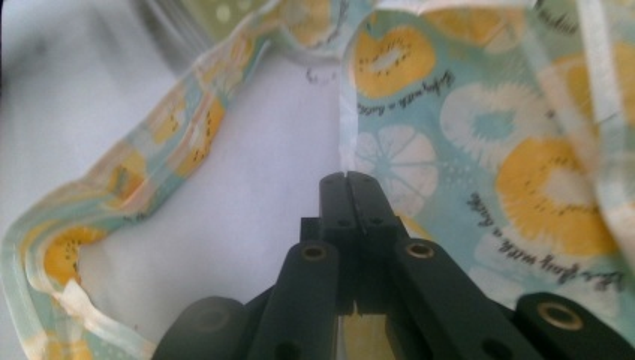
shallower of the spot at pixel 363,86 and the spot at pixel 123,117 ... The spot at pixel 363,86.
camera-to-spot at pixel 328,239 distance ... 7.8cm.
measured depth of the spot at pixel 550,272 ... 8.4cm.
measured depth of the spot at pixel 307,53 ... 18.8cm.
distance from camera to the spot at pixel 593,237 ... 8.5cm.
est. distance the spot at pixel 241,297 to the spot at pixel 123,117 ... 15.7cm.
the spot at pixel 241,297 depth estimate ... 11.4cm.
